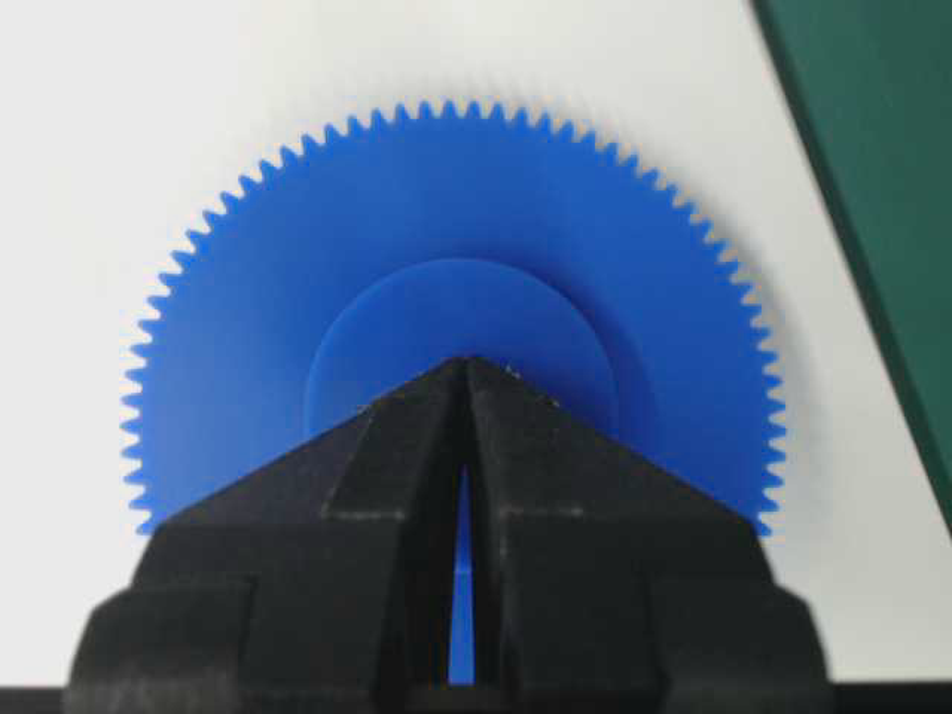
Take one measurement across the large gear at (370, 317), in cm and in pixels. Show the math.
Physical span ~ 10.8 cm
Endpoints: (159, 317), (754, 317)
Apparent span = 754 - 159 = 595 px
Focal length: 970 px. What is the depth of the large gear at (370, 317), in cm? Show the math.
Distance = focal length * physical span / apparent span = 970 * 10.8 / 595 = 17.6 cm
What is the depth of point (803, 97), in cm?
19.2
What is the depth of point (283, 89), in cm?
19.7
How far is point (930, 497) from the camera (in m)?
0.188
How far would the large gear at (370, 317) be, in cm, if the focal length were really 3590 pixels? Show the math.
Distance = focal length * physical span / apparent span = 3590 * 10.8 / 595 = 65.2 cm
